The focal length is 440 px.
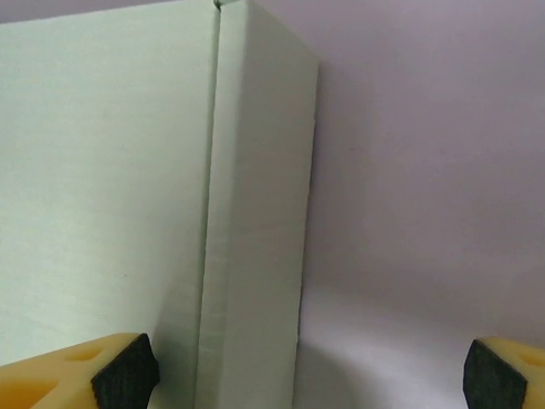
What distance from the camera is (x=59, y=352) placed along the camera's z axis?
0.083 m

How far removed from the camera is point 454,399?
10.4 centimetres

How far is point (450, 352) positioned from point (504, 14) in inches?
3.22

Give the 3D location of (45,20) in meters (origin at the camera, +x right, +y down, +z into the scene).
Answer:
(-0.056, -0.046, 0.111)

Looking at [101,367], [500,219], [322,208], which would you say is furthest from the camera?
[322,208]

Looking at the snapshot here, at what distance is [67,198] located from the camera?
0.108m

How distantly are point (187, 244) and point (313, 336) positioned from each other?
0.052 metres

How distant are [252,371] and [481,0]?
10.3cm

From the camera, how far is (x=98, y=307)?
0.104 meters

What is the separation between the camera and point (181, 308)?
92mm

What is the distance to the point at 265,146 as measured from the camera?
0.096 meters

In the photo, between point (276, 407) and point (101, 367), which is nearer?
point (101, 367)

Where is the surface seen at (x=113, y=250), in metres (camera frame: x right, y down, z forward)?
(-0.036, 0.010, 0.101)

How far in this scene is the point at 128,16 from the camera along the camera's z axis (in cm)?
9.7

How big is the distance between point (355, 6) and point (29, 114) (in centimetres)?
9.0

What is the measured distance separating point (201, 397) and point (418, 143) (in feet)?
0.253

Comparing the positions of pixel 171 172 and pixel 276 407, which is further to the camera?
pixel 276 407

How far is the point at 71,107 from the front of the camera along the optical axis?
106 mm

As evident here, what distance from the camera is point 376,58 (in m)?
0.112

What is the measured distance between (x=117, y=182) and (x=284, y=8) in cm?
6.9

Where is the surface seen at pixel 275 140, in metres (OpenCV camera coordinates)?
(0.001, -0.014, 0.099)

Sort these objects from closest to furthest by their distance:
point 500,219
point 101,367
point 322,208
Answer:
point 101,367
point 500,219
point 322,208
